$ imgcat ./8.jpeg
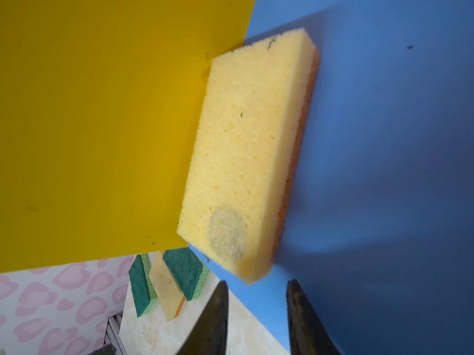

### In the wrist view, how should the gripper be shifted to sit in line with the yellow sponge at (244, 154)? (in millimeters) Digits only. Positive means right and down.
-5, -52

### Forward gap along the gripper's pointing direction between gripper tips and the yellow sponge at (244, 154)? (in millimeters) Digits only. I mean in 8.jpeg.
36

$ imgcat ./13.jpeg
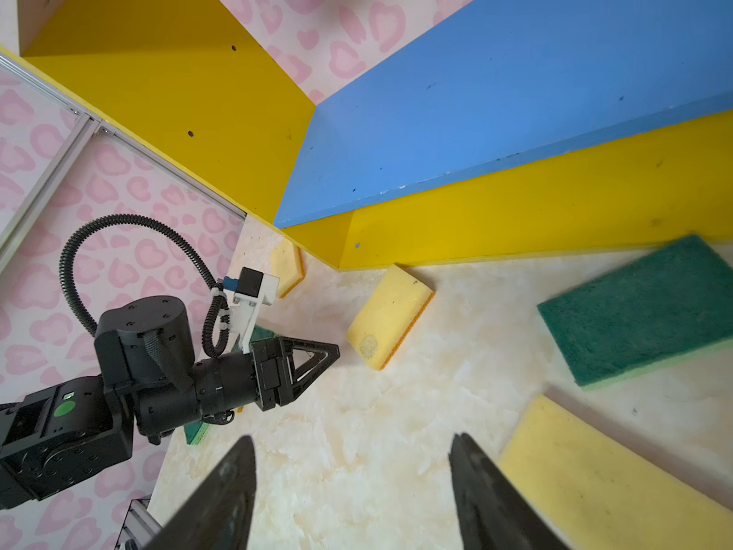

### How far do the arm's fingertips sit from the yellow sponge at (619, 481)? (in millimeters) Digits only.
217

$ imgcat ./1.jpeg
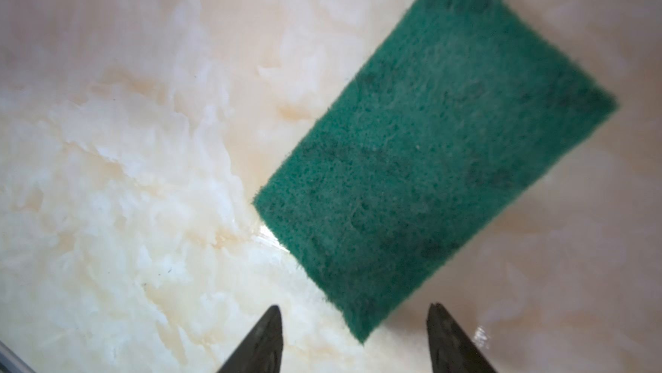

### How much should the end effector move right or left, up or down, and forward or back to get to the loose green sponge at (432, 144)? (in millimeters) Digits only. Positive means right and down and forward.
+31, -55, +27

